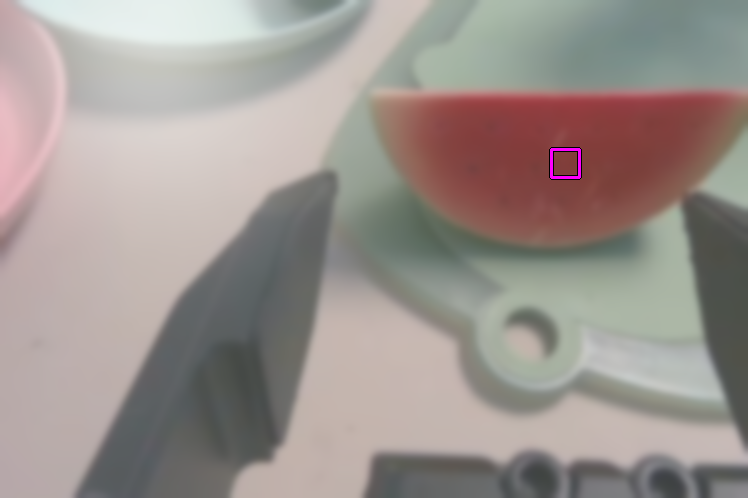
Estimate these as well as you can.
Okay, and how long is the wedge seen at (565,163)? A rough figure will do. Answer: 12 centimeters
